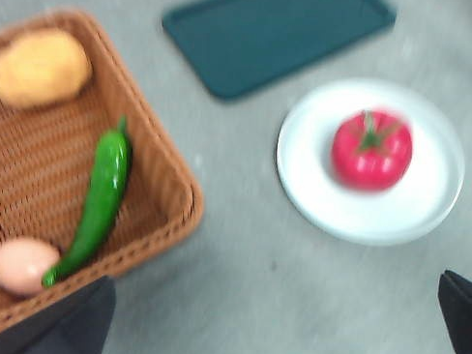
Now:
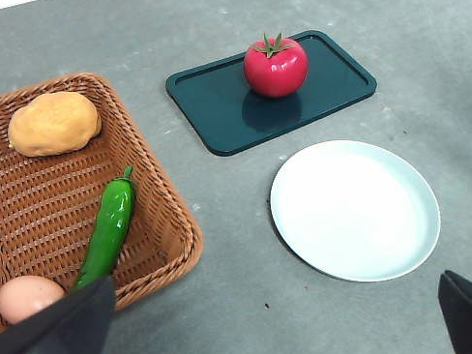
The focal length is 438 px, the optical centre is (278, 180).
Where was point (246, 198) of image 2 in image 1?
[251, 150]
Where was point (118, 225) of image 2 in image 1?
[114, 184]
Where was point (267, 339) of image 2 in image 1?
[274, 301]
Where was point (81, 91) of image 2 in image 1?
[68, 31]
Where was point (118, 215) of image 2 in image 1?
[113, 172]
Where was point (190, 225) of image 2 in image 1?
[189, 184]
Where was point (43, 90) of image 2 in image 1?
[26, 31]
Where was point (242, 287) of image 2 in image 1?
[247, 246]
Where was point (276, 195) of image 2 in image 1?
[283, 146]
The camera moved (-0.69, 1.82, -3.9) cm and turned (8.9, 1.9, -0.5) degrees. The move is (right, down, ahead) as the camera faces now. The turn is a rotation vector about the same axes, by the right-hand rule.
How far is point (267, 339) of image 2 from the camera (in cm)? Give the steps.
Same point in image 1: (274, 301)
Lens distortion: small
Without the rotation = (274, 301) rotated by (-8.9, -1.9, 0.5) degrees = (257, 378)
Parallax in y = 378 - 339 = 39 px
Pixels from centre = 378 - 180 = 198 px
Depth = (focal length × move down - pixels from centre × move ahead) / parallax = (438 × 1.82 - 198 × (-3.9)) / 39 = (797.16 - (-772.2)) / 39 = 1569.36 / 39 = 40.2 cm
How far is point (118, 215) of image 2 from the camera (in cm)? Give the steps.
Same point in image 1: (113, 172)
Lens distortion: small
Without the rotation = (113, 172) rotated by (-8.9, -1.9, 0.5) degrees = (94, 239)
Parallax in x = 94 - 118 = -24 px
Pixels from centre = 94 - 278 = -184 px
Depth = (focal length × move right - pixels from centre × move ahead) / parallax = (438 × (-0.69) - (-184) × (-3.9)) / (-24) = (-302.22 - 717.6) / (-24) = -1019.82 / (-24) = 42.5 cm
